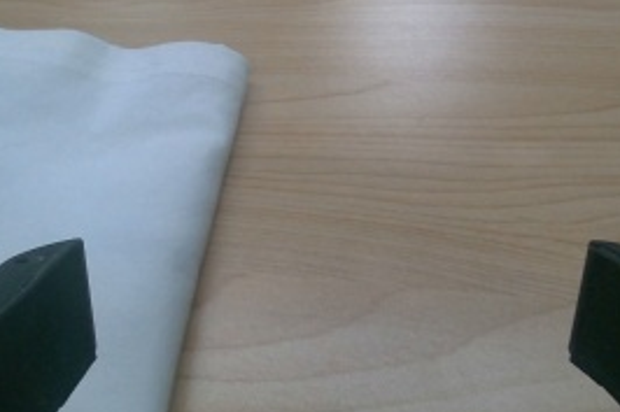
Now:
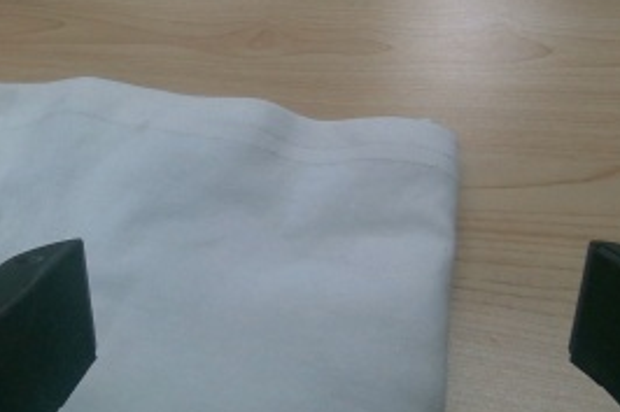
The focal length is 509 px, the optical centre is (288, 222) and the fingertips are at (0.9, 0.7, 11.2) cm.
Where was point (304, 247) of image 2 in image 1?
[100, 145]
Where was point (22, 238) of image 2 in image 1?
out of view
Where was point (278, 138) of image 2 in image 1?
[89, 62]
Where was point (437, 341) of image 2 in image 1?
[198, 208]
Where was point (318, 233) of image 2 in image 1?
[114, 134]
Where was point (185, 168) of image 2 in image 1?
[1, 86]
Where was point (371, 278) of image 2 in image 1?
[151, 163]
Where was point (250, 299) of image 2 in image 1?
[46, 184]
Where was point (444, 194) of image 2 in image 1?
[222, 99]
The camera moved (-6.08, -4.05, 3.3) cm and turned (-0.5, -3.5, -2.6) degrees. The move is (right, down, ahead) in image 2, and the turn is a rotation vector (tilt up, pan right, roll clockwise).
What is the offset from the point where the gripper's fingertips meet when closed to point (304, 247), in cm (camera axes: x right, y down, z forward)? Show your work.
Match in image 1: (100, 145)
Lens distortion: small
Without the rotation = (100, 145) rotated by (0.5, 3.5, 2.6) degrees = (138, 134)
Parallax in x = 138 − 304 = -166 px
Pixels from centre = 138 − 288 = -150 px
Depth = (focal length × move right − pixels from centre × move ahead) ÷ parallax = (509 × (-6.08) − (-150) × 3.3) ÷ (-166) = (-3094.72 − (-495)) ÷ (-166) = -2599.72 ÷ (-166) = 15.7 cm
Right of the camera = (x − centre x) × depth ÷ focal length = (304 − 288) × 15.7 ÷ 509 = 0.5 cm
Down from the camera = (y − centre y) × depth ÷ focal length = (247 − 222) × 15.7 ÷ 509 = 0.8 cm
Offset = (right, down, depth) − fingertips = (0.5, 0.8, 15.7) − (0.9, 0.7, 11.2) = (-0.4, 0.1, 4.5) cm
Is that point where the fingertips would close? no
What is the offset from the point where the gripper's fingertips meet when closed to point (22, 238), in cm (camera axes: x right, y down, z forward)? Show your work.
Match in image 1: out of view, so can't triangulate
Depth ≈ 15.0 cm
Right of the camera = (x − centre x) × depth ÷ focal length = (22 − 288) × 15.0 ÷ 509 = -7.8 cm
Down from the camera = (y − centre y) × depth ÷ focal length = (238 − 222) × 15.0 ÷ 509 = 0.5 cm
Offset = (right, down, depth) − fingertips = (-7.8, 0.5, 15.0) − (0.9, 0.7, 11.2) = (-8.7, -0.2, 3.8) cm
Is that point where the fingertips would close? no
